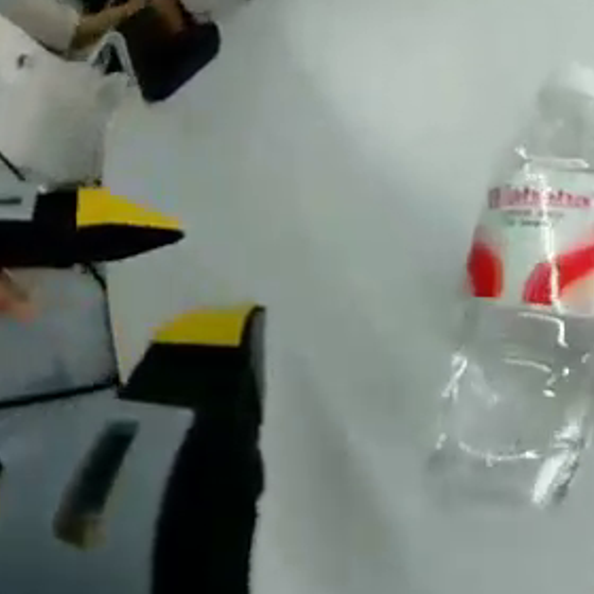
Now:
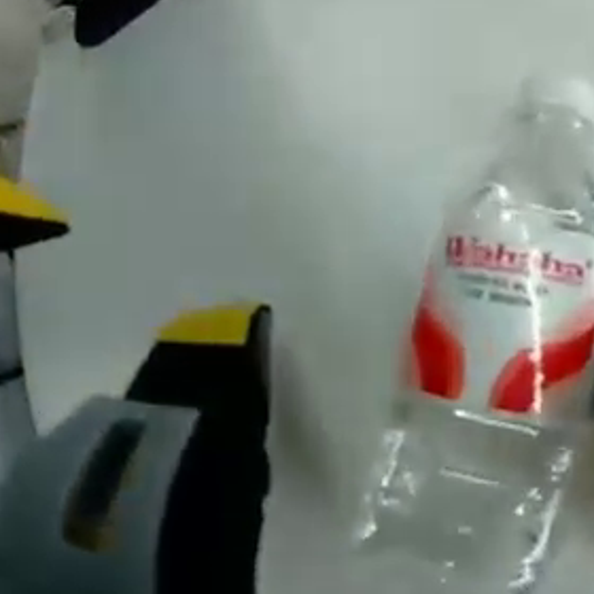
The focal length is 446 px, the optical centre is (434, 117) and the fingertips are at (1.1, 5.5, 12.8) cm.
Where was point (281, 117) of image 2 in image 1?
[343, 134]
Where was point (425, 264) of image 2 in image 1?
[472, 228]
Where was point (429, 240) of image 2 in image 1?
[474, 211]
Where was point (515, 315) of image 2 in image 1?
[540, 233]
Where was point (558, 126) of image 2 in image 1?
[570, 106]
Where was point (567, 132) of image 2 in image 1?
[573, 109]
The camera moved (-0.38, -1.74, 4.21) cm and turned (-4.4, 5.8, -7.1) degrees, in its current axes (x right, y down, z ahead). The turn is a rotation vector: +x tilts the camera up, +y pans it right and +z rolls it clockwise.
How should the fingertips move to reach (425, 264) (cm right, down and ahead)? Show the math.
In image 1: (472, 228)
Lens distortion: small
With the camera's turn undone = (472, 228) rotated by (4.4, -5.8, 7.1) degrees = (415, 193)
Shift in y = 193 - 264 = -71 px
Pixels from centre = 193 - 117 = 76 px
Depth = (focal length · move down - pixels from centre · move ahead) / shift = (446 · (-1.74) - 76 · 4.21) / (-71) = (-776.04 - 319.96) / (-71) = -1096 / (-71) = 15.4 cm
Right of the camera ≈ -0.3 cm
Down from the camera ≈ 5.3 cm
Offset = (right, down, depth) - fingertips = (-0.3, 5.3, 15.4) - (1.1, 5.5, 12.8) = (-1.4, -0.2, 2.6) cm
Between the fingers? no
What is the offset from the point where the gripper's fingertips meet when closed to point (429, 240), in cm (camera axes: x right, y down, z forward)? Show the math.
In image 1: (474, 211)
Lens distortion: small
With the camera's turn undone = (474, 211) rotated by (4.4, -5.8, 7.1) degrees = (419, 177)
Shift in y = 177 - 240 = -63 px
Pixels from centre = 177 - 117 = 60 px
Depth = (focal length · move down - pixels from centre · move ahead) / shift = (446 · (-1.74) - 60 · 4.21) / (-63) = (-776.04 - 252.6) / (-63) = -1028.64 / (-63) = 16.3 cm
Right of the camera = (x - centre x) · depth / focal length = (429 - 434) · 16.3 / 446 = -0.2 cm
Down from the camera = (y - centre y) · depth / focal length = (240 - 117) · 16.3 / 446 = 4.5 cm
Offset = (right, down, depth) - fingertips = (-0.2, 4.5, 16.3) - (1.1, 5.5, 12.8) = (-1.3, -1.0, 3.5) cm
Between the fingers? no
